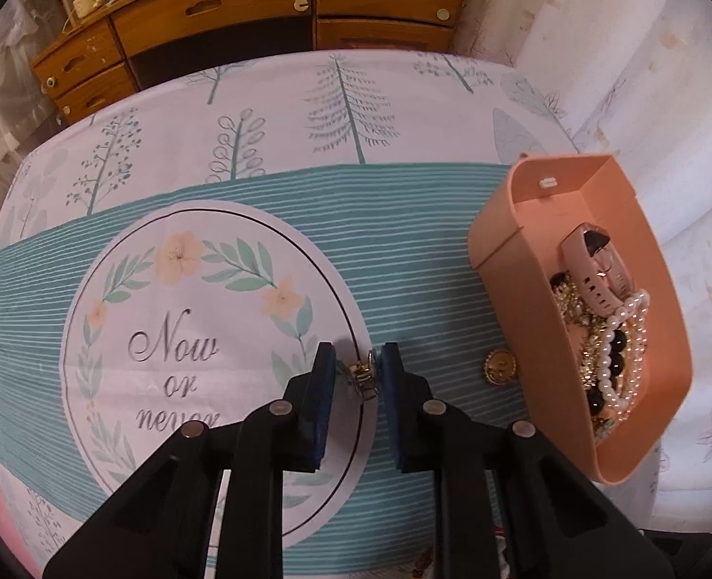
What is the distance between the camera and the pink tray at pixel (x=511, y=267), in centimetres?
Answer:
12.2 centimetres.
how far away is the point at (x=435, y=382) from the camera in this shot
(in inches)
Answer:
Its depth is about 5.3 inches.
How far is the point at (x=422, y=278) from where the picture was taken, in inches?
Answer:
Roughly 5.9 inches.
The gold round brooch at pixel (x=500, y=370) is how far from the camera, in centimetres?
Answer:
I'd say 13.4 centimetres.
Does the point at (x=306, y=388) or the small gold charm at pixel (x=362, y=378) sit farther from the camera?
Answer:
the small gold charm at pixel (x=362, y=378)
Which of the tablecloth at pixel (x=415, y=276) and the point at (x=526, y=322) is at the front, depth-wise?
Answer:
The point at (x=526, y=322) is closer.
